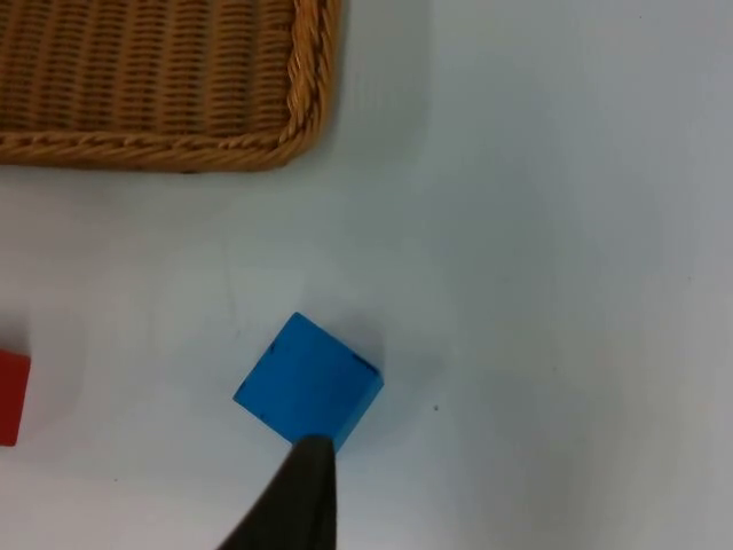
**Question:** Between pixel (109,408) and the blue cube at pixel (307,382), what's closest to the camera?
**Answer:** the blue cube at pixel (307,382)

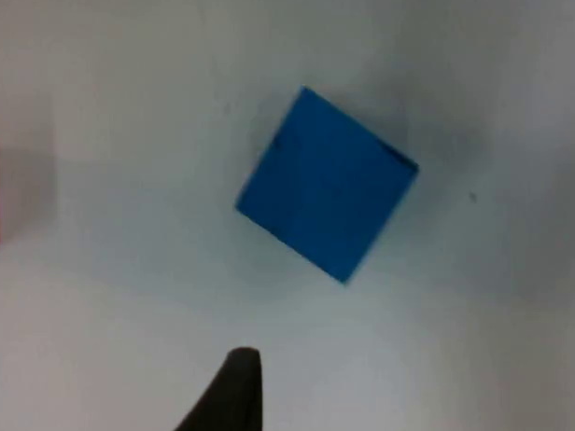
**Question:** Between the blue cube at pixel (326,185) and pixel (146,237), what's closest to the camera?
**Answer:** the blue cube at pixel (326,185)

